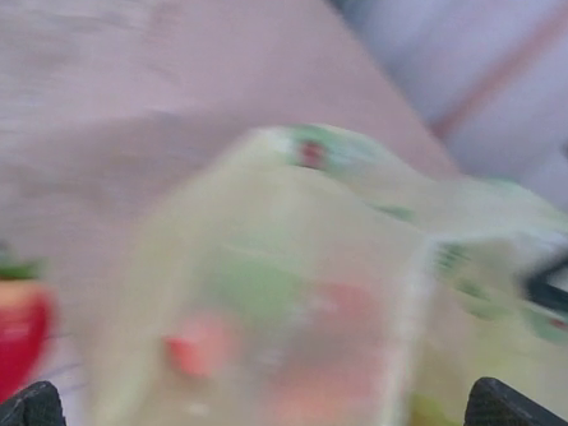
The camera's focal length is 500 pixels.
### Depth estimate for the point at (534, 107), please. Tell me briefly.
Close to 0.65 m.

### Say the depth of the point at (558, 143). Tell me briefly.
Roughly 0.64 m.

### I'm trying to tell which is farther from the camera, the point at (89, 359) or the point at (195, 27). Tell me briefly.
That would be the point at (195, 27).

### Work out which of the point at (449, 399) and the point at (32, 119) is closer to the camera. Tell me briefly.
The point at (32, 119), by the look of it.

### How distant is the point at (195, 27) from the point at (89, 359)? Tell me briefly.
Just about 0.38 m.

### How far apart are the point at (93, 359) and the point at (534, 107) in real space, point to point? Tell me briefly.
Best guess: 0.60 m.

